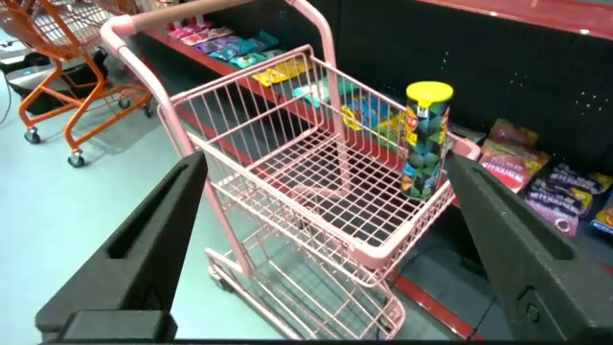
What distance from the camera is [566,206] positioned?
0.677 m

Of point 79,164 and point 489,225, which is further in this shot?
point 79,164

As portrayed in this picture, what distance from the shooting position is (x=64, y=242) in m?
1.329

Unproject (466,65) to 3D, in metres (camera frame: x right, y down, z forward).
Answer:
(0.447, -0.314, 0.876)

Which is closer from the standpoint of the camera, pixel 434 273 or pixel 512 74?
pixel 512 74

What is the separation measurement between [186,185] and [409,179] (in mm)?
512

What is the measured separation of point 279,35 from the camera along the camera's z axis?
1352 millimetres

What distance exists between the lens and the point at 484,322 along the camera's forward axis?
91.3 cm

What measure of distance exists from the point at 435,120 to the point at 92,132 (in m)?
1.852

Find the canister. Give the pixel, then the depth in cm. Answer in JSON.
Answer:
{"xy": [427, 139], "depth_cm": 50.5}

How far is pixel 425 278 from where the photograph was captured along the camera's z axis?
1.014m

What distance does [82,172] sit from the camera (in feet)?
5.369

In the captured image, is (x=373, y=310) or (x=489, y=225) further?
(x=373, y=310)

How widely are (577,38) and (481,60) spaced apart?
0.658ft

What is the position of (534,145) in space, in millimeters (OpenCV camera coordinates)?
(621, -86, 849)

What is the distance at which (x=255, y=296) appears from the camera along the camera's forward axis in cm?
104.2

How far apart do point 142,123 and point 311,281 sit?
1.527m

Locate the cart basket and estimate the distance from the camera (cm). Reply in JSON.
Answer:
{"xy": [384, 254], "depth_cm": 36.1}

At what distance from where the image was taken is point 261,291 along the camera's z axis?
1053 millimetres
